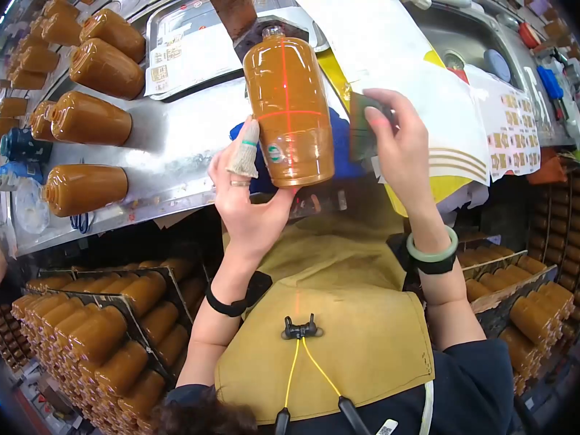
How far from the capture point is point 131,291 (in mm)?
466

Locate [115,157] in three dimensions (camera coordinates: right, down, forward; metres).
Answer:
(-0.358, -0.120, 0.344)

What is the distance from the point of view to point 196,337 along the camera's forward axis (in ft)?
1.025

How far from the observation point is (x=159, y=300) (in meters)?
0.558

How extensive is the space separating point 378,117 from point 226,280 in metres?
0.281

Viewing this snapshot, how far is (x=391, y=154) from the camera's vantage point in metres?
0.210

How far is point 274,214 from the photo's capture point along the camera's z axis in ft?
0.806

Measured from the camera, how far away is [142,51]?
0.977ft

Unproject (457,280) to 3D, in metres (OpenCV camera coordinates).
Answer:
(0.242, 0.092, 0.246)

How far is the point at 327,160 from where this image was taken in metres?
0.240

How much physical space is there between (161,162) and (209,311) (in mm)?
269

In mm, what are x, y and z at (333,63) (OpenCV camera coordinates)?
(72, -242, 287)

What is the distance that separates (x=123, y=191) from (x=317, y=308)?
39.2cm

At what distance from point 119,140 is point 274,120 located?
338mm

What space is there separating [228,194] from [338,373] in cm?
19.8

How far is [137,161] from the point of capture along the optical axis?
0.346m

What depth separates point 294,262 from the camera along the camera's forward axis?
15.47 inches

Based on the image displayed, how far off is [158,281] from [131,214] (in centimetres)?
29.1
